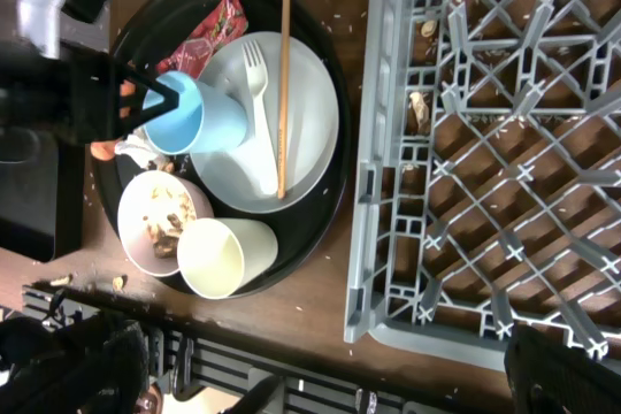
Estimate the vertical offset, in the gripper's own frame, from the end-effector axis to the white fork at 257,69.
Move the gripper 1.5 in up.
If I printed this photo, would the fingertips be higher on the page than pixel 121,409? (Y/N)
Y.
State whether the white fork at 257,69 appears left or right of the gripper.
Left, as far as I can tell.
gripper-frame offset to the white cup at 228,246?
Move the gripper 3.7 in left, 4.7 in down and 9.7 in forward.
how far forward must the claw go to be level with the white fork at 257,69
Roughly 14.2 in ahead of the tips.
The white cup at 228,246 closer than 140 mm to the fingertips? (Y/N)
N
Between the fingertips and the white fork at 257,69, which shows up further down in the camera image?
The fingertips are further down in the camera image.
